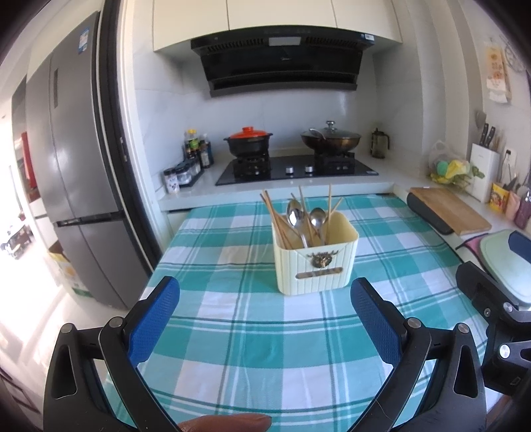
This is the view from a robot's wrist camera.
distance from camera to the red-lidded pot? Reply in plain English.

Looking through the camera, the red-lidded pot is about 36.0 inches away.

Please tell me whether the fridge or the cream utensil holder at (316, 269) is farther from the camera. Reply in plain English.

Between the cream utensil holder at (316, 269) and the fridge, the one that lies farther from the camera is the fridge.

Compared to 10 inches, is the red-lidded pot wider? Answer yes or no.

No.

